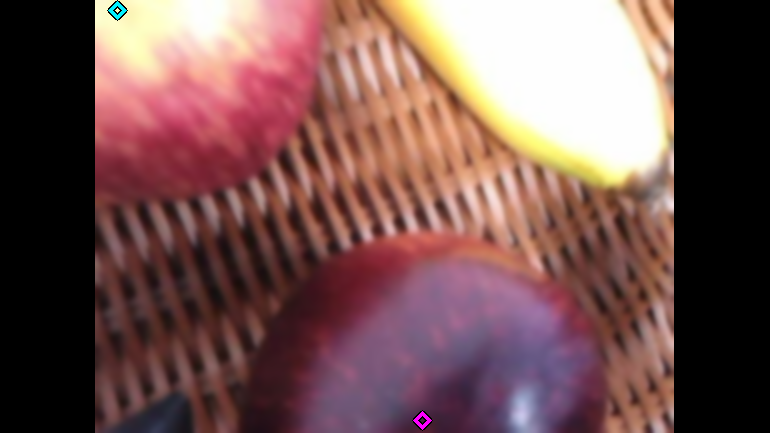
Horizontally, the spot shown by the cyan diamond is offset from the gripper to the left.
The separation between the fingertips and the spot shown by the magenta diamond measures 0.7 inches.
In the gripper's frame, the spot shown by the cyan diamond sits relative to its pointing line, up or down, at 2.5 inches up.
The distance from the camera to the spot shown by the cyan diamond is 4.1 inches.
